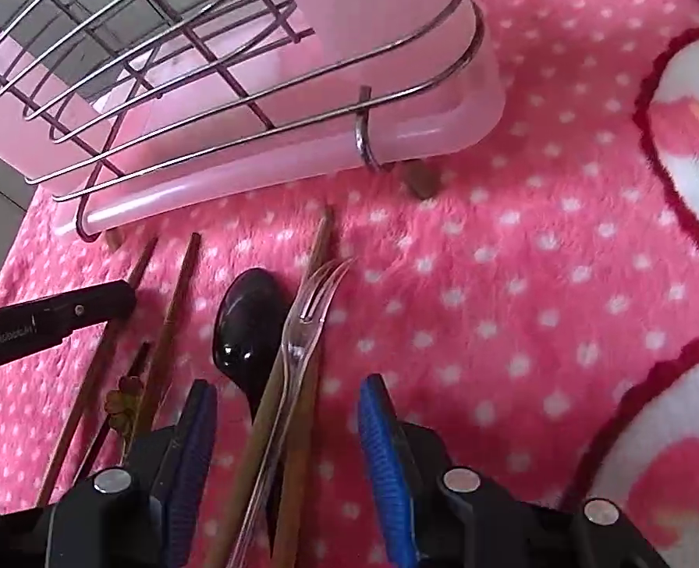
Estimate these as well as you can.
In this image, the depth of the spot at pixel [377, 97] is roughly 0.163 m.
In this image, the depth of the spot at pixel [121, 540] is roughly 0.065 m.
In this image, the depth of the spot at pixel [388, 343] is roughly 0.165 m.
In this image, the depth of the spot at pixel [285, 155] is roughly 0.183 m.
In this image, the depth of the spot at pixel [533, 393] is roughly 0.134 m.
